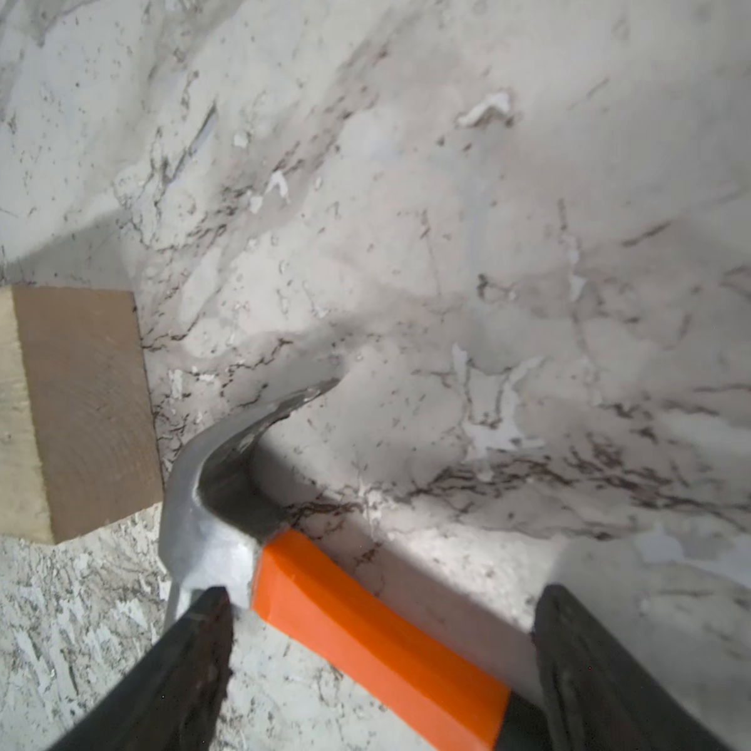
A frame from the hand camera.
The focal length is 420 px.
Operator: Camera-to-wooden block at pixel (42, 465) range? A rough figure will do. Say it as you would aloud.
Robot: Thirteen centimetres
Operator: Identify whether the wooden block is left or right of the gripper in the image.
Robot: Left
